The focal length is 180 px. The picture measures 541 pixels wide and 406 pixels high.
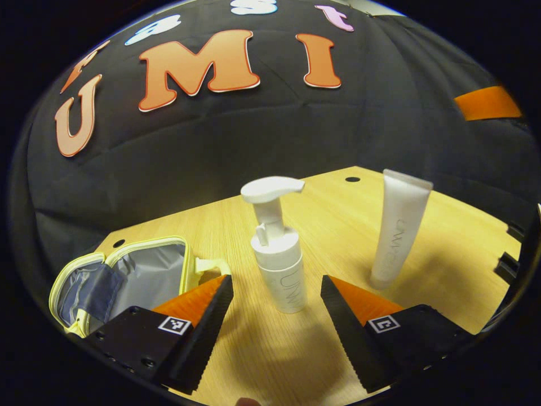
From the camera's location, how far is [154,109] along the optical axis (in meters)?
0.39

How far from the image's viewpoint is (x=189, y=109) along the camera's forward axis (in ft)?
1.38

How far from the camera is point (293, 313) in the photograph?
191 mm

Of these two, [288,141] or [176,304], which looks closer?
[176,304]

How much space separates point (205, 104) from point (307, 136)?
361mm

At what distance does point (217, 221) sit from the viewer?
485 mm

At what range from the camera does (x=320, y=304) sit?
195mm

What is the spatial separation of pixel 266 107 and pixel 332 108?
0.26m

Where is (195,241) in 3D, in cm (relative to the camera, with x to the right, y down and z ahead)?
(-18.7, 10.7, 41.5)

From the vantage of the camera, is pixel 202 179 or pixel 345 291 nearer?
pixel 345 291

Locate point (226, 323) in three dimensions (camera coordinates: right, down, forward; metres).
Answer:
(-0.060, 0.183, 0.187)

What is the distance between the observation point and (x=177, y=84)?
36.7 cm

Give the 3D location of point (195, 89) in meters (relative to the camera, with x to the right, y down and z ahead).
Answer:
(-0.223, -0.377, 0.398)

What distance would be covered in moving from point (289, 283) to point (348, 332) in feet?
0.29

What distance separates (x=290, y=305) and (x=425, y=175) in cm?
65.6

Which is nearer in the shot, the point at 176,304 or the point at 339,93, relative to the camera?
the point at 176,304

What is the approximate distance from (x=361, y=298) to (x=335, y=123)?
0.68 metres

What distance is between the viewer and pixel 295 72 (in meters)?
0.46

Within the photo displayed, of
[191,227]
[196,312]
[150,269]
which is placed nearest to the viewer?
[196,312]

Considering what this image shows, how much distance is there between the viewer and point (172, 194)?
55.4 centimetres

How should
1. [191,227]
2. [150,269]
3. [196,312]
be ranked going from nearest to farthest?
[196,312] < [150,269] < [191,227]

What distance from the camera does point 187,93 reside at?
1.302 feet

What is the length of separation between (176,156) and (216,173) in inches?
5.80
